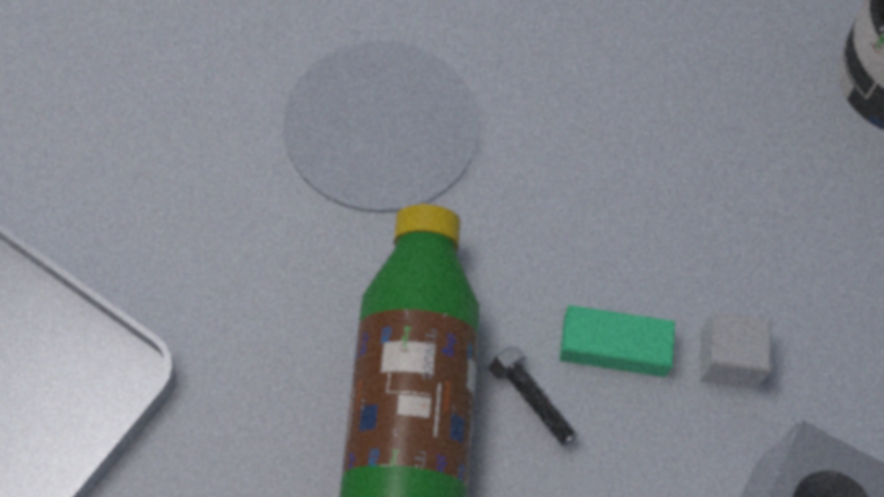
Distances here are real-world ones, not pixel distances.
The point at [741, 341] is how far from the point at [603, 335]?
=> ~6 centimeters
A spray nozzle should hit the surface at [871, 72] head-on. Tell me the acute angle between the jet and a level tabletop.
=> ~2°
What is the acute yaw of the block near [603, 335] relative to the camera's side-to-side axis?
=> ~8°
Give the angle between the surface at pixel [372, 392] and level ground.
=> ~39°
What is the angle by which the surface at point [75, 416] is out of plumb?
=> ~90°
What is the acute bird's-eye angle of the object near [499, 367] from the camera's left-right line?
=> ~53°
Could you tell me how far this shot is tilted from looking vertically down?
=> ~25°
